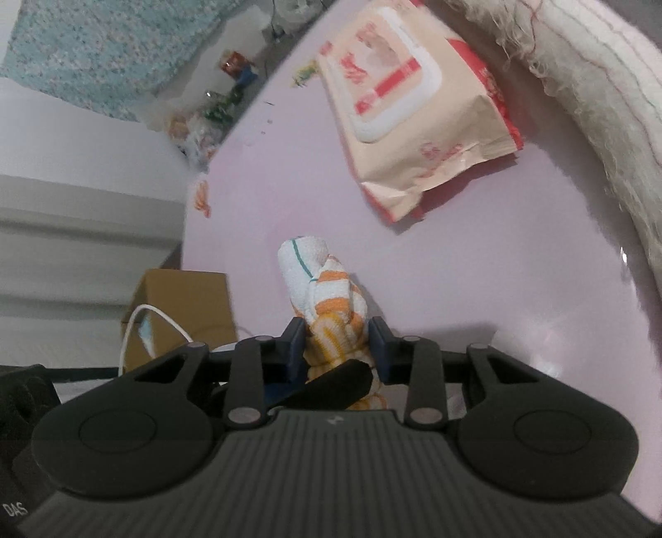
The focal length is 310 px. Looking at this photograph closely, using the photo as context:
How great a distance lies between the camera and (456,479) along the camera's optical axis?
41 millimetres

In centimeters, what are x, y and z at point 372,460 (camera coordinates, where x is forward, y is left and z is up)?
(4.7, -0.6, -3.4)

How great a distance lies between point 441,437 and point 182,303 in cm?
39.6

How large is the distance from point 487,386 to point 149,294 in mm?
396

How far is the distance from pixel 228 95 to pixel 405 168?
1.72 meters

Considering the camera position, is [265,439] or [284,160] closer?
[265,439]

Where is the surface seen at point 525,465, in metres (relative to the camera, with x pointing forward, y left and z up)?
(0.041, -0.035, -0.036)

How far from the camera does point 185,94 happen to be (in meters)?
1.35

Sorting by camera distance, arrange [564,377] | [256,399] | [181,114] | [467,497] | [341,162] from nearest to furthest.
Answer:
[467,497] → [256,399] → [564,377] → [341,162] → [181,114]

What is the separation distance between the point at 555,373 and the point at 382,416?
15.1 centimetres

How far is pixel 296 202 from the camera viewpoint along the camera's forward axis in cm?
33.2

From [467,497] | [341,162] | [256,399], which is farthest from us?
[341,162]

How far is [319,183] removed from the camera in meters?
0.31

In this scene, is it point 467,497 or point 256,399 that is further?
point 256,399

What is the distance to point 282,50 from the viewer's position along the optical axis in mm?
1242

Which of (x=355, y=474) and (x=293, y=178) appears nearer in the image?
(x=355, y=474)

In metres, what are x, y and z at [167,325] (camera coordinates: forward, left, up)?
(0.347, 0.217, -0.069)

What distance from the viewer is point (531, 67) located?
10.1 cm

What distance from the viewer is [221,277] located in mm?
431

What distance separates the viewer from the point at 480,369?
7.5 cm

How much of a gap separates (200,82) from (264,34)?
432mm

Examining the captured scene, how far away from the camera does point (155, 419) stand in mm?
52

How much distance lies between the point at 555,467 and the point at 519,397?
2.3cm
